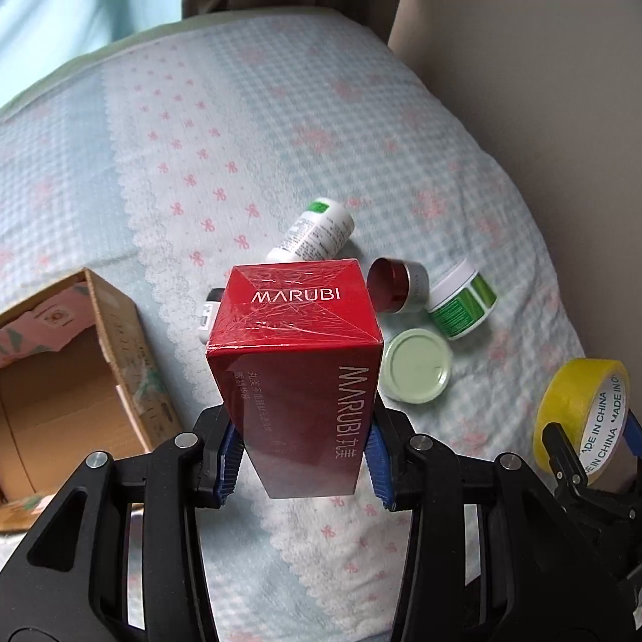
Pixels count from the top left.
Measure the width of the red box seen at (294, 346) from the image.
Maybe 1.6 in.
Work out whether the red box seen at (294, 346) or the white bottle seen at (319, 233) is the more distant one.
Farther: the white bottle
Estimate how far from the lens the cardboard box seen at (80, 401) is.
Somewhere near 9.3 in.
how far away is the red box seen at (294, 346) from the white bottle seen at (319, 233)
Roughly 8.3 in in a straight line.
